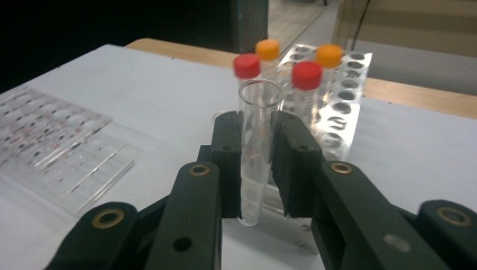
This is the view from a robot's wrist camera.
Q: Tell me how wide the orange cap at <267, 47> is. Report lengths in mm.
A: 20 mm
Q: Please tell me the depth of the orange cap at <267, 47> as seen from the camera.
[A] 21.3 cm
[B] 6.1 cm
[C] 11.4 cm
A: A
